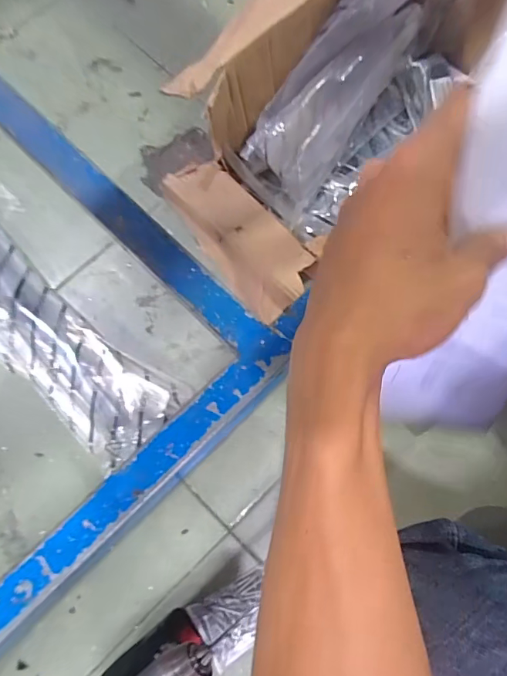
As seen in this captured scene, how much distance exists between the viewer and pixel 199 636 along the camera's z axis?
0.461 m

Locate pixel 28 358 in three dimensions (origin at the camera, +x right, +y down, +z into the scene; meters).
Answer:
(-0.275, 0.036, 0.595)

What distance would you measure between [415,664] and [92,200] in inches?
17.73

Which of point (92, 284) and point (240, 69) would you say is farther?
point (92, 284)

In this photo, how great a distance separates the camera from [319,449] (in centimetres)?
15.8

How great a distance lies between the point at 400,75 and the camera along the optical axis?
0.617 m

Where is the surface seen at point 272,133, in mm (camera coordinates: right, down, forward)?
(30, -229, 551)

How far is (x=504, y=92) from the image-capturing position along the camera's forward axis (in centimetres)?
19.0

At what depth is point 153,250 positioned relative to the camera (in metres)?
0.441

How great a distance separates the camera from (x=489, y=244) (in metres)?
0.220

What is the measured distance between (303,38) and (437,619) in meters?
0.624

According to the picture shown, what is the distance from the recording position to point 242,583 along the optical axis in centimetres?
49.0

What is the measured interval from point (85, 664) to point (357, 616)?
49.7 centimetres

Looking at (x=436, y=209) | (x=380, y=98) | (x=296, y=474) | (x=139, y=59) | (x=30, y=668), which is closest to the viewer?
(x=296, y=474)

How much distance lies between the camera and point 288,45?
1.883 feet

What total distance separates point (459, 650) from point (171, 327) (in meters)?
0.514

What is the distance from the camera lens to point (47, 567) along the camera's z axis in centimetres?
35.4

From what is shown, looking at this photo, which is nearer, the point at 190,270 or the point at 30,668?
the point at 190,270

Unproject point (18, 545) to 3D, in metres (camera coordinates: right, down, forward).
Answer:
(-0.274, 0.256, 0.538)

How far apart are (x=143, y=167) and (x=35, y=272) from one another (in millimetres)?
216

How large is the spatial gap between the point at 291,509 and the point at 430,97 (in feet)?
2.143

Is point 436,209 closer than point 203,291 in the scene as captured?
Yes

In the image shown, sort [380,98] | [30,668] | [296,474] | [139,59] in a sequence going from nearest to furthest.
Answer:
[296,474], [30,668], [380,98], [139,59]
